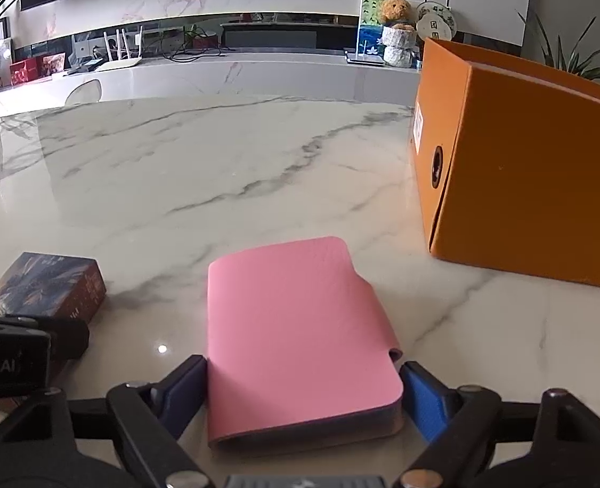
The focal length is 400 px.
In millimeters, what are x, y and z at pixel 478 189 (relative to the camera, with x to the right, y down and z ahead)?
(98, -31, 203)

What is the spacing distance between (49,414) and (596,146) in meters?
0.258

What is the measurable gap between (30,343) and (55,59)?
7.080 feet

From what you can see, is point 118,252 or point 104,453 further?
point 118,252

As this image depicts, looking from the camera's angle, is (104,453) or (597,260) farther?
(597,260)

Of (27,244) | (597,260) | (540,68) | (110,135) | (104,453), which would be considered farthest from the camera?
(110,135)

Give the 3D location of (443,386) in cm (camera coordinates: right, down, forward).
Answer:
(4.1, 4.0, 10.4)

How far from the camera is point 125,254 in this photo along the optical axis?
0.231 m

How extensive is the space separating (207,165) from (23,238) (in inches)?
6.64

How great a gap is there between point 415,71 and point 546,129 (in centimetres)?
142.7

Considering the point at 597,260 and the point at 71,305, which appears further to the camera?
the point at 597,260

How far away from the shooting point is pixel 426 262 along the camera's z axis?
23.3 cm

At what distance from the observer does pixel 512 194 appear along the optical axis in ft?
0.654

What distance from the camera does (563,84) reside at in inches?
12.77

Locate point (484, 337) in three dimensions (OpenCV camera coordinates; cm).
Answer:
(9.3, 4.6, 18.2)

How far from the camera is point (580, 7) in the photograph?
4.315 feet

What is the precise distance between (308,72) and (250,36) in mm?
417

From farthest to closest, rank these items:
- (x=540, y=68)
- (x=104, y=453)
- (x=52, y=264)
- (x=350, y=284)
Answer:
(x=540, y=68) → (x=52, y=264) → (x=350, y=284) → (x=104, y=453)

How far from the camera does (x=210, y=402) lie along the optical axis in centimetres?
12.4

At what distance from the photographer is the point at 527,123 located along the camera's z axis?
6.94 inches

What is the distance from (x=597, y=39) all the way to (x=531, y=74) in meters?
1.855

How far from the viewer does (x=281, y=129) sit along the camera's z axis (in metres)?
0.420

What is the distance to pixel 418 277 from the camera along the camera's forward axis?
221 mm
